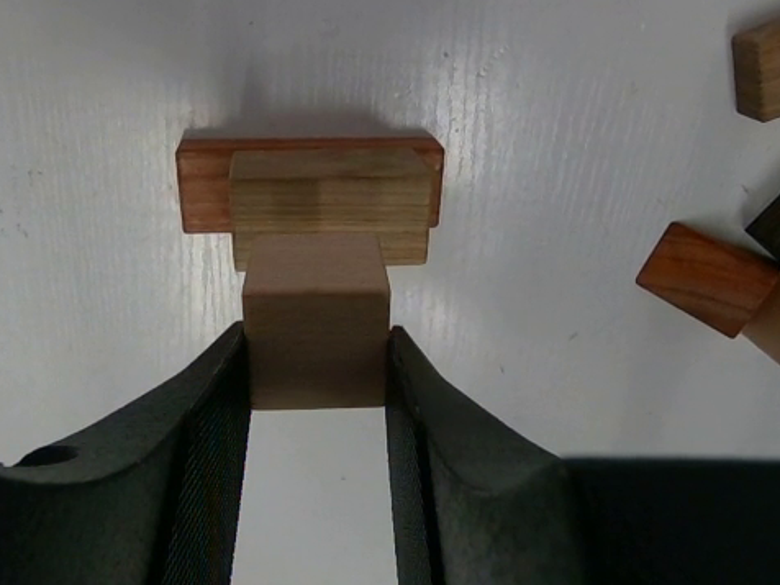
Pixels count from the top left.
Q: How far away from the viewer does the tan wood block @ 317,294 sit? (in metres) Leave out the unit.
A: 0.128
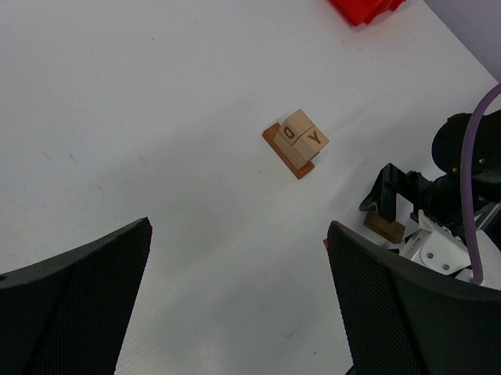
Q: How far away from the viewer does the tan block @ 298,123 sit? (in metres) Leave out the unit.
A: 0.403
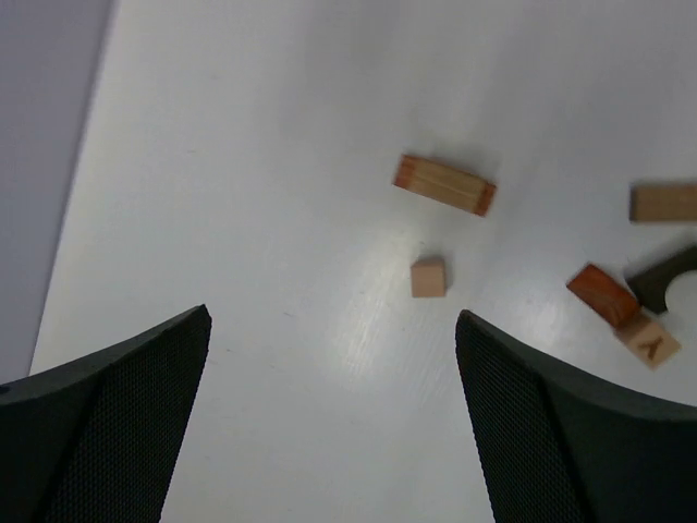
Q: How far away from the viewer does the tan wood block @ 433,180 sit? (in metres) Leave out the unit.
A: 0.364
